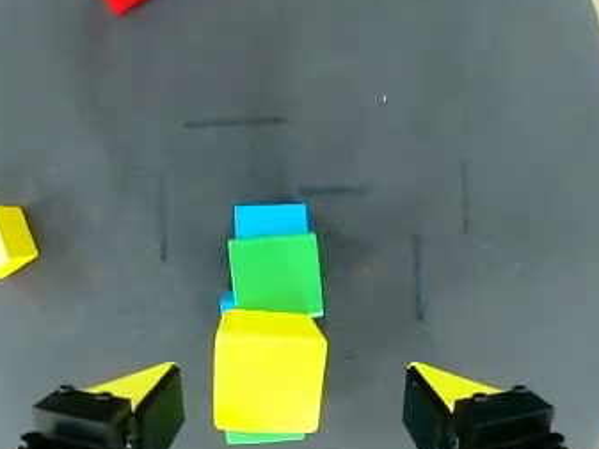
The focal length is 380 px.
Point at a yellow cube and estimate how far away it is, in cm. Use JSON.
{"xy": [269, 364], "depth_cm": 9.5}
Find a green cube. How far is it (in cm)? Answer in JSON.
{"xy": [278, 275], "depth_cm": 12.6}
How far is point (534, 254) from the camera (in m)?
0.204
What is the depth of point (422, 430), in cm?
8.5
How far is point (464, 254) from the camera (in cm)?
19.7
